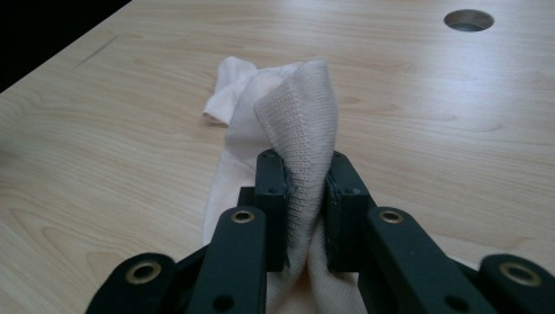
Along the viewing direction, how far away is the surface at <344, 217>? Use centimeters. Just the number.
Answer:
7.6
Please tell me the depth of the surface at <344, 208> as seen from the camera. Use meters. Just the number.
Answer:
0.076
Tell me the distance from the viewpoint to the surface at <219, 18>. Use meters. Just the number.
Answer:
0.426
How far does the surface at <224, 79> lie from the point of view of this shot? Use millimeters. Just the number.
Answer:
304
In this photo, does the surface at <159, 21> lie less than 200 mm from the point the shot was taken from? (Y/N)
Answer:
N
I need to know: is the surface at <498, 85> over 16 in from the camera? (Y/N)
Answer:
N
